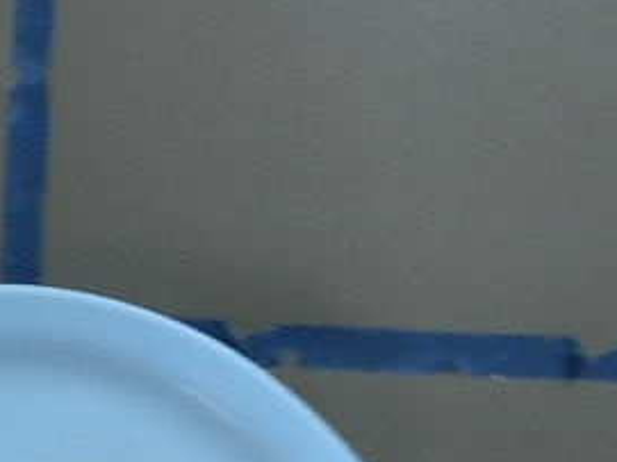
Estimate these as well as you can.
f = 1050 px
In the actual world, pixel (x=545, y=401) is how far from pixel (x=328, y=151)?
7.4 cm
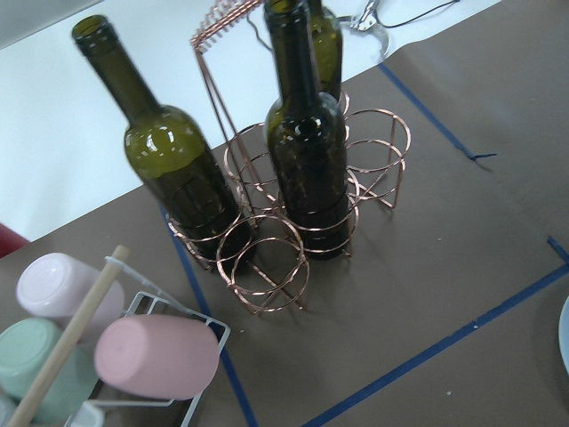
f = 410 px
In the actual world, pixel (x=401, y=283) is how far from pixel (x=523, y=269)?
13.6 cm
